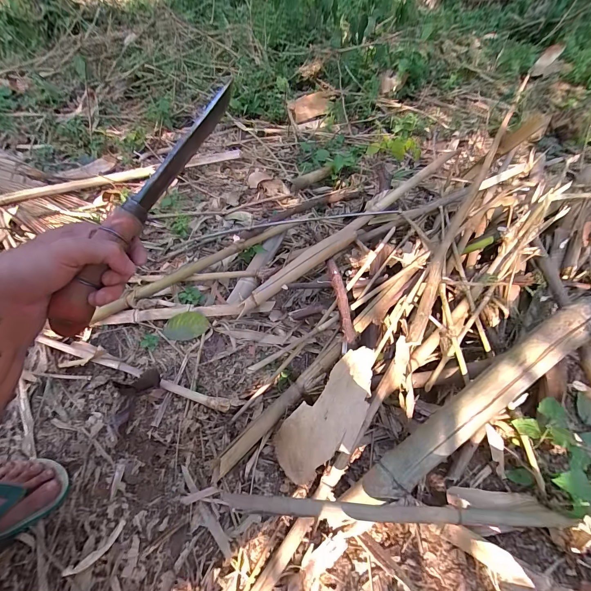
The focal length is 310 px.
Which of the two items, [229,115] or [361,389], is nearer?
[361,389]

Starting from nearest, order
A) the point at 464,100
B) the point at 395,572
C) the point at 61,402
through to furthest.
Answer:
the point at 395,572
the point at 61,402
the point at 464,100

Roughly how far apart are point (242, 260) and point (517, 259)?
2.121ft

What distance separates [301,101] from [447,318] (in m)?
1.403

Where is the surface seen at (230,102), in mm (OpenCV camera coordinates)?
(-324, -963, 1540)

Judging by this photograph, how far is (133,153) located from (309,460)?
1.351 m

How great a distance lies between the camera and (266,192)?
110.1cm

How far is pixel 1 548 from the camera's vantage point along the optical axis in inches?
18.42

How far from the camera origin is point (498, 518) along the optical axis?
0.454m

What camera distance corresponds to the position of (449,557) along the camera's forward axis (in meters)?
0.467

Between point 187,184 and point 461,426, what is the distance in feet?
3.622

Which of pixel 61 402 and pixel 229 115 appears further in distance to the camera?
pixel 229 115

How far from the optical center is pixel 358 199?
109.9cm

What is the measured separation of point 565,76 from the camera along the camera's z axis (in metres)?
1.938

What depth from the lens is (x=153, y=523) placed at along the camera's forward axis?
0.496 m

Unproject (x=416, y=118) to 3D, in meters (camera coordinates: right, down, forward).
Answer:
(0.561, -0.822, 1.432)

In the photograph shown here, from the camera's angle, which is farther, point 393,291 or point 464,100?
point 464,100

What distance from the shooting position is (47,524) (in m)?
0.504

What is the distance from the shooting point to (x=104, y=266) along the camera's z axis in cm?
28.3

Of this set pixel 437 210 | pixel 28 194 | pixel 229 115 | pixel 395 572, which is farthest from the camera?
pixel 229 115

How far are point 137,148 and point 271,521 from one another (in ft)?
4.631

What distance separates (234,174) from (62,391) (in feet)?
3.030

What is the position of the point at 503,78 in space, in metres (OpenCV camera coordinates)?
(1.295, -1.351, 1.916)
